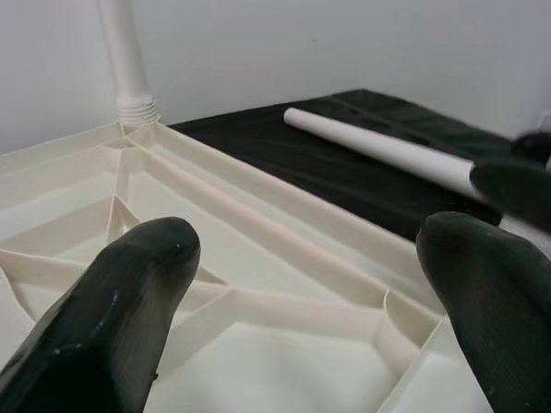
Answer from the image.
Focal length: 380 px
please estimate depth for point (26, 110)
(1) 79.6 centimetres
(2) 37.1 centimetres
(2)
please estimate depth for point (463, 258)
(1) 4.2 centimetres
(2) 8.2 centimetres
(2)
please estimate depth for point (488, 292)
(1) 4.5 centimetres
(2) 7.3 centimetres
(2)
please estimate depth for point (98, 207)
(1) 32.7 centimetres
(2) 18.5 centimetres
(1)
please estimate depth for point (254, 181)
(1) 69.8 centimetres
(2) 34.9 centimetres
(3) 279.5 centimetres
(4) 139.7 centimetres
(2)
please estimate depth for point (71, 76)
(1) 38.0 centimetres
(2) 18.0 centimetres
(1)
